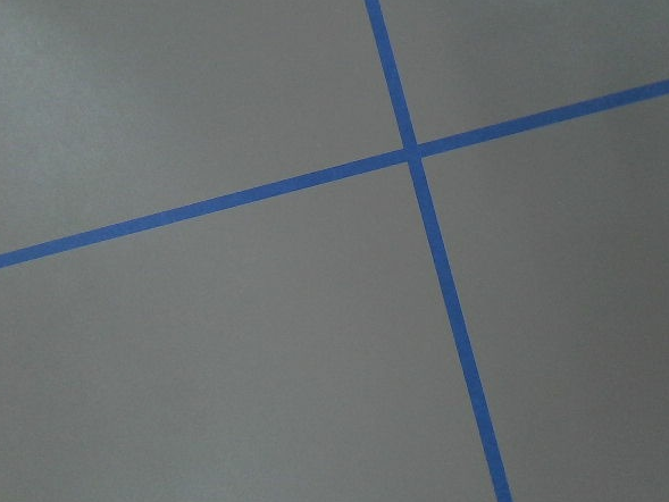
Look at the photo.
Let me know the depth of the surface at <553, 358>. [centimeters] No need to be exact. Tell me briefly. I'd estimate 37 centimeters.
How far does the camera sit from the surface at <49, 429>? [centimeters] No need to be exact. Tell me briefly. The camera is 39 centimeters from the surface at <49, 429>.
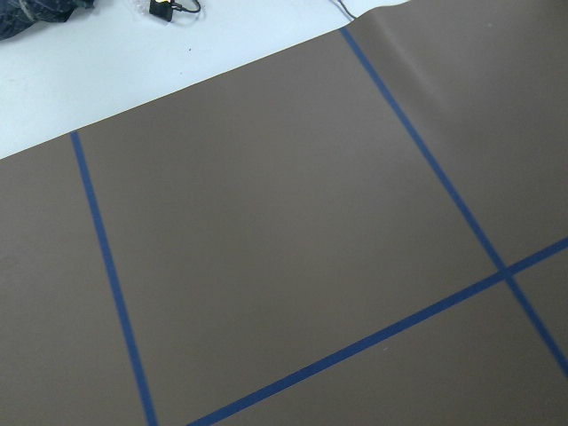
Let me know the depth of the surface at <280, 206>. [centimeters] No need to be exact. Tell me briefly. I'd estimate 50 centimeters.
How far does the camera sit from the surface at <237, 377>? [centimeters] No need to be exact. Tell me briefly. The camera is 43 centimeters from the surface at <237, 377>.
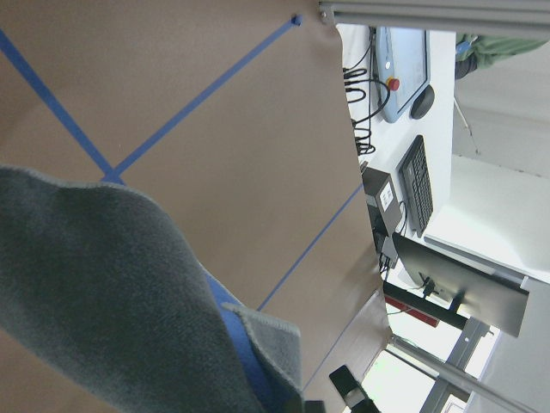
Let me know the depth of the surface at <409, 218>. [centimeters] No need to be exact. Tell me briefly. I'd estimate 138 centimeters.
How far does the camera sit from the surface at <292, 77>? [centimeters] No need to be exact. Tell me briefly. The camera is 57 centimeters from the surface at <292, 77>.
